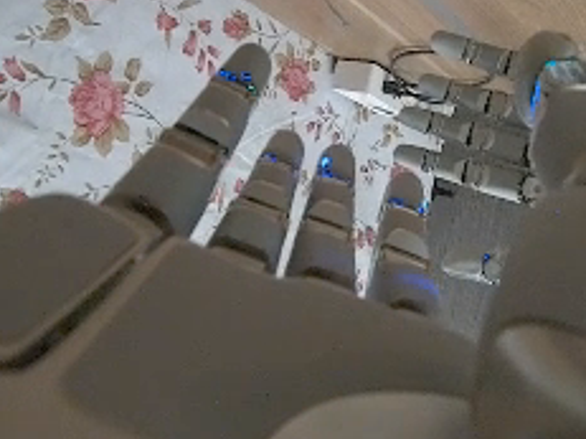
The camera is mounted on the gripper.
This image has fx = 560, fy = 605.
### Guess how far the point at x=536, y=3 is from the lens. Measure in centimeters. Just the number.
45.0

### From the viewpoint of this shot, is the point at x=8, y=85 under 30 cm away?
no

### How far is it from the point at x=77, y=153 over to the point at x=323, y=115 in centimeters? Just the number.
38.5

### How far does the camera sit from the point at x=323, y=115 in centimeters? Just the number.
85.8

### From the camera, how far is the point at x=52, y=173 in centimeters? Just the number.
57.5

### Tell me how far into the scene the point at x=171, y=110 sits, measured from the camera. Measure in centimeters. Just the number.
65.2

